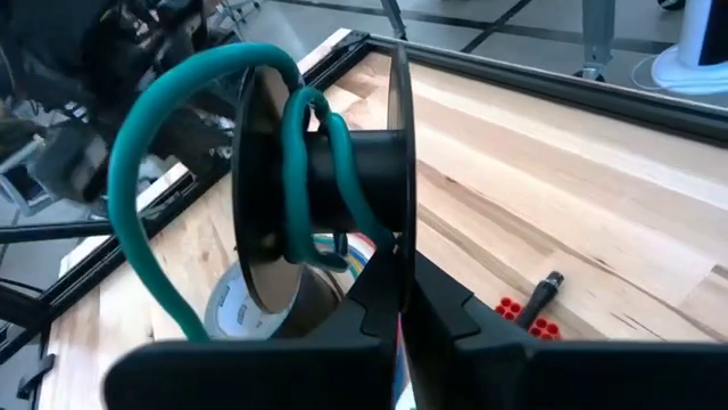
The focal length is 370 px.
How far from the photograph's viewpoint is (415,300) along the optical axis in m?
0.08

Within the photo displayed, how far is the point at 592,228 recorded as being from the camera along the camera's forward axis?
30.5 centimetres

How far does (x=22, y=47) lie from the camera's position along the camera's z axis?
0.744ft

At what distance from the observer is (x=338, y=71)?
2.222 feet

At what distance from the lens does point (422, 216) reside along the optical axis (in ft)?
1.29

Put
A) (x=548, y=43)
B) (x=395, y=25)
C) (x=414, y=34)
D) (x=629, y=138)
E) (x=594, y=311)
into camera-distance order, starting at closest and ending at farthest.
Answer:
(x=594, y=311) → (x=629, y=138) → (x=548, y=43) → (x=395, y=25) → (x=414, y=34)

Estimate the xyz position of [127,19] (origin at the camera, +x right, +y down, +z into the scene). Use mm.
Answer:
(-159, -123, 248)

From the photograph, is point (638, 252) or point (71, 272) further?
point (71, 272)

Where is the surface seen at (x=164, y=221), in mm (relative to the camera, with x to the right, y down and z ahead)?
(-340, 34, 628)

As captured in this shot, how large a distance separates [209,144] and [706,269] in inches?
14.25

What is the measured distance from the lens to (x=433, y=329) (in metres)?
0.07

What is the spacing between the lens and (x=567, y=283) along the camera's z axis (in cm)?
28.8

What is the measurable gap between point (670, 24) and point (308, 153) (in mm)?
1954

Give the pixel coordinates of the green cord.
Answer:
(303, 148)

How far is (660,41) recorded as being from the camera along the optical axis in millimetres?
1421

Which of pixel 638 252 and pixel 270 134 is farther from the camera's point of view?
pixel 638 252

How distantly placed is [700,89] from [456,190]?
4.372ft

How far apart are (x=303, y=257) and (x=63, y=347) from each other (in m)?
0.64
